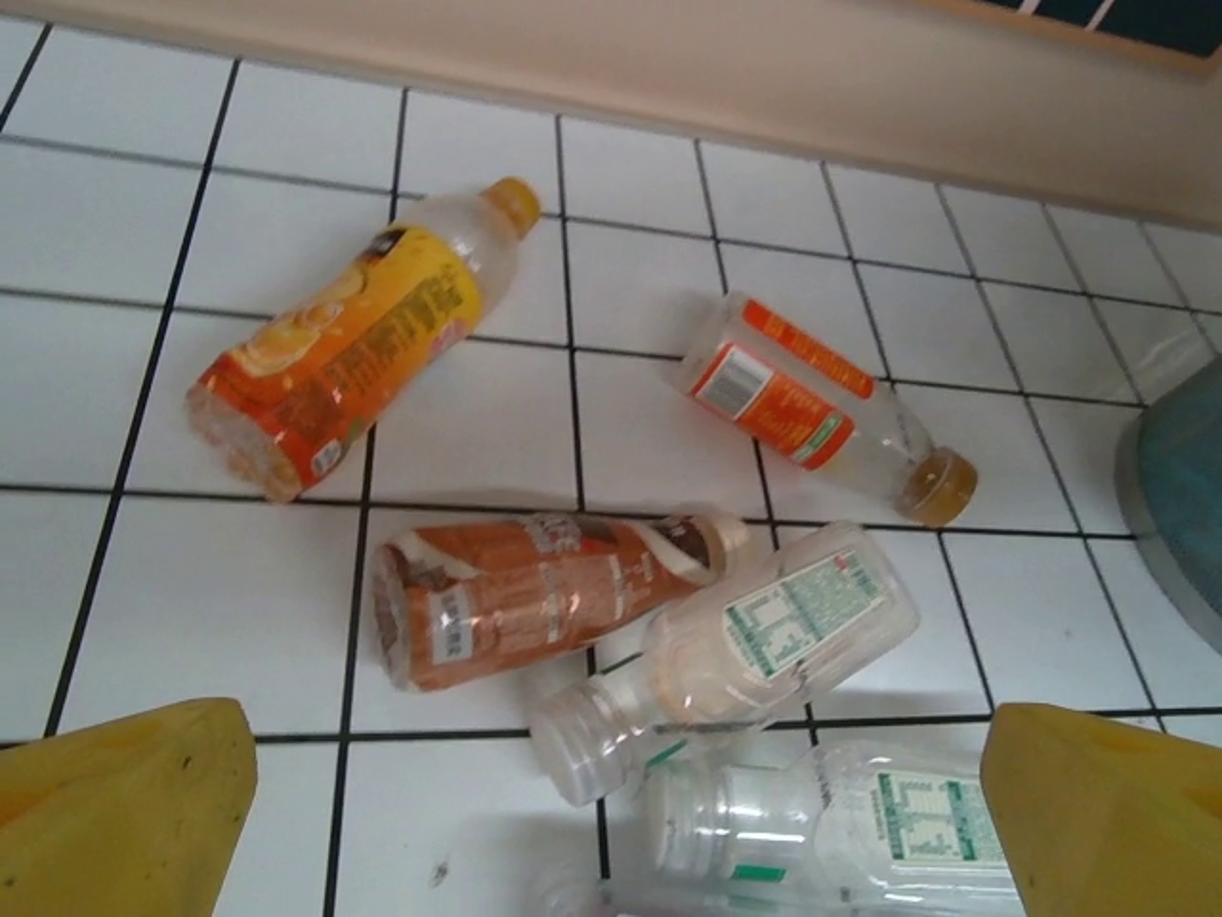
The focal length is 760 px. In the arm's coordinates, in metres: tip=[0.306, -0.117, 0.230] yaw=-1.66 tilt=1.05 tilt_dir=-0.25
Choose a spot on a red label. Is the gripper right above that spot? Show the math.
Red label: at (812, 352)
Spot straight below the gripper: (448, 868)
Gap right in the picture ≈ 0.143 m
Gap up in the picture ≈ 0.223 m
Picture right, in the arm's axes = (cos(yaw), sin(yaw)) = (cos(-1.66), sin(-1.66)) = (-0.089, -0.996)
Picture up, in the arm's axes = (-sin(yaw), cos(yaw)) = (0.996, -0.089)
Move = gap right × picture right + gap up × picture up = 0.143 × (-0.089, -0.996) + 0.223 × (0.996, -0.089) = (0.209, -0.162) m
Target = tip + move = (0.306, -0.117) + (0.209, -0.162) = (0.515, -0.279) m
Length of the move = √(0.209² + (-0.162)²) = 0.264 m
Lined up (within 0.02 m)? 0.264 ≥ 0.02, so no
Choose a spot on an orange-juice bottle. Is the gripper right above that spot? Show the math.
Orange-juice bottle: at (291, 396)
Spot straight below the gripper: (448, 868)
Gap right in the picture ≈ -0.084 m
Gap up in the picture ≈ 0.154 m
Picture right, in the arm's axes = (cos(yaw), sin(yaw)) = (cos(-1.66), sin(-1.66)) = (-0.089, -0.996)
Picture up, in the arm's axes = (-sin(yaw), cos(yaw)) = (0.996, -0.089)
Move = gap right × picture right + gap up × picture up = -0.084 × (-0.089, -0.996) + 0.154 × (0.996, -0.089) = (0.161, 0.070) m
Target = tip + move = (0.306, -0.117) + (0.161, 0.070) = (0.467, -0.047) m
Length of the move = √(0.161² + 0.070²) = 0.176 m
Lined up (within 0.02 m)? 0.176 ≥ 0.02, so no
